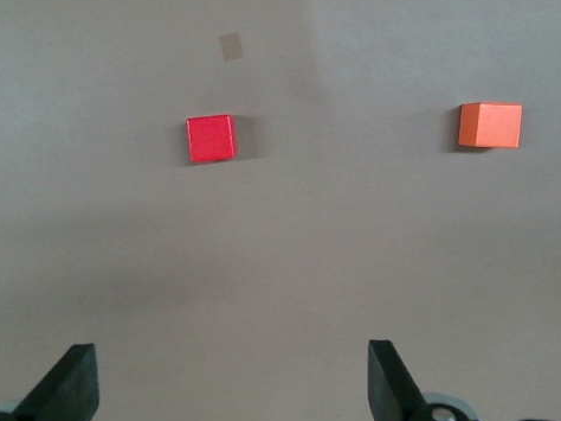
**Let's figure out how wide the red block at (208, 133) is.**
50 millimeters

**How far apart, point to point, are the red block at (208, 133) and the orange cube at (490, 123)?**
311 millimeters

